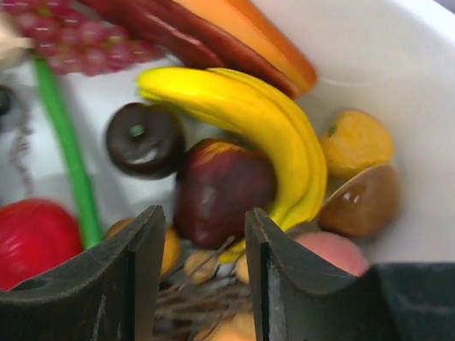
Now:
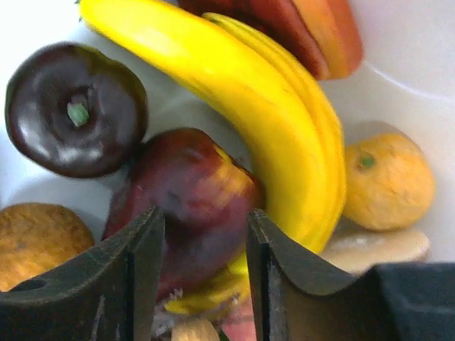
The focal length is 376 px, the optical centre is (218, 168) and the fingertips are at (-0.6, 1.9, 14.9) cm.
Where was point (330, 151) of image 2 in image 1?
[304, 135]
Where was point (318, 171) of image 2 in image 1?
[299, 146]
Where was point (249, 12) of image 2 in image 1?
[236, 67]
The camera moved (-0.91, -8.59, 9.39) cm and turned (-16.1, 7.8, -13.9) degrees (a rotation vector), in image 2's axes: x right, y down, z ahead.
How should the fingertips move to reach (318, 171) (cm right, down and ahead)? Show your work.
Match in image 1: (299, 146)
Lens distortion: small
Corrected for the turn = (299, 146) rotated by (16.1, -7.8, 13.9) degrees = (266, 53)
Parallax in y = 53 - 171 = -118 px
Pixels from centre = 53 - 168 = -115 px
Depth = (focal length * move down - pixels from centre * move ahead) / parallax = (376 * (-8.59) - (-115) * 9.39) / (-118) = (-3229.84 - (-1079.85)) / (-118) = -2149.99 / (-118) = 18.2 cm
Right of the camera = (x - centre x) * depth / focal length = (318 - 218) * 18.2 / 376 = 4.8 cm
Down from the camera = (y - centre y) * depth / focal length = (171 - 168) * 18.2 / 376 = 0.1 cm
From the fingertips = (right, down, depth) - fingertips = (4.8, 0.1, 18.2) - (-0.6, 1.9, 14.9) = (5.4, -1.8, 3.3) cm
Between the fingers? no
